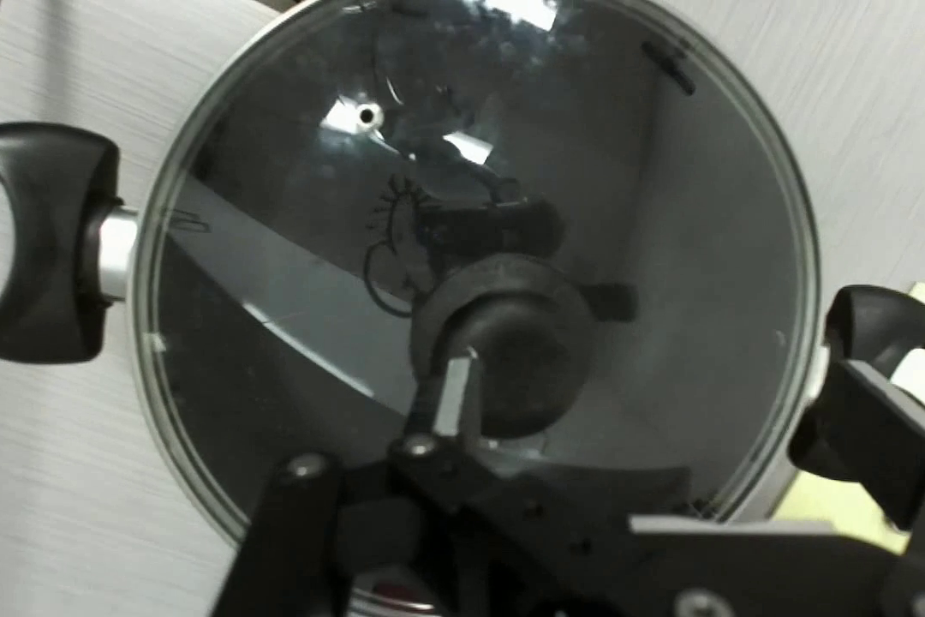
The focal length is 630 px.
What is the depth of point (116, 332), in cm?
31.8
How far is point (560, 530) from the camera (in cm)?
8.8
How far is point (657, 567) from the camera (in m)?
0.079
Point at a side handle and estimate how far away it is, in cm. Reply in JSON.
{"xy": [45, 239], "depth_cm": 20.7}
